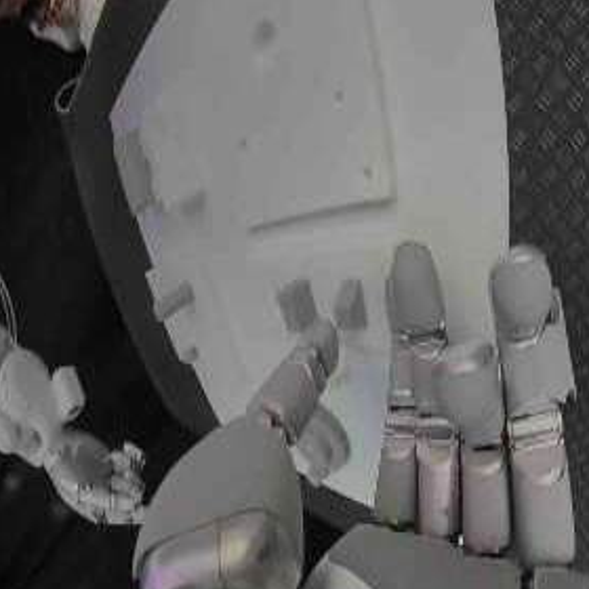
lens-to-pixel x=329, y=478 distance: 265 mm
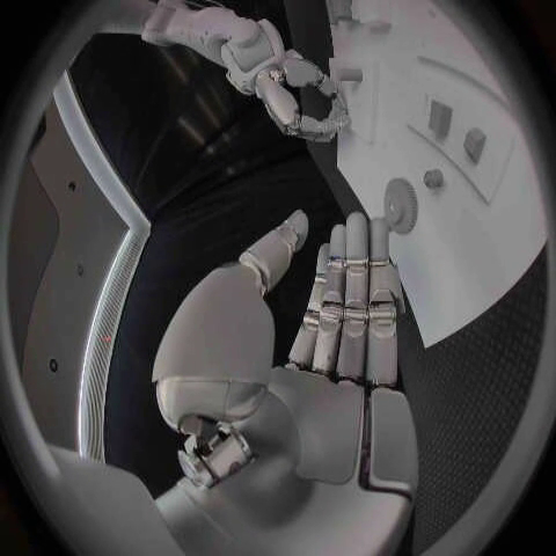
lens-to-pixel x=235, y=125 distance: 987 mm
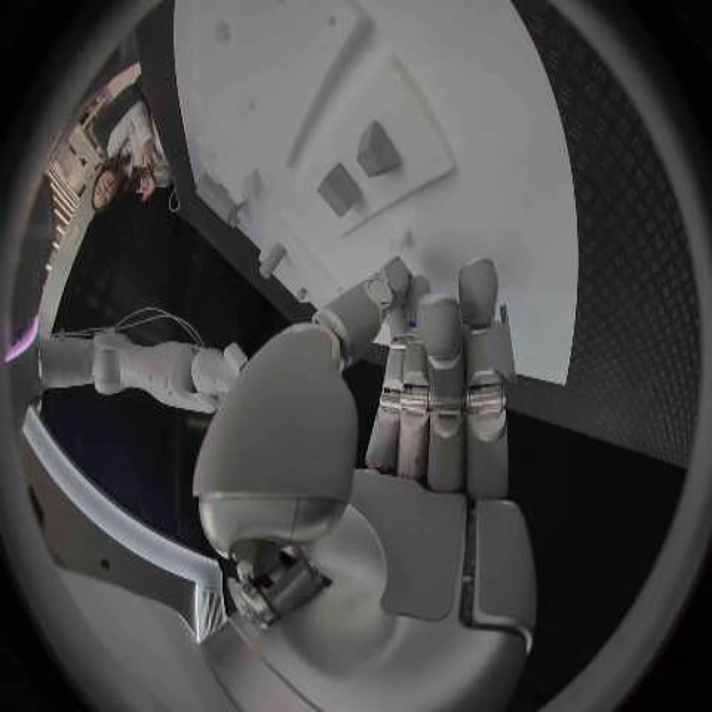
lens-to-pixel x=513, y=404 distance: 203 mm
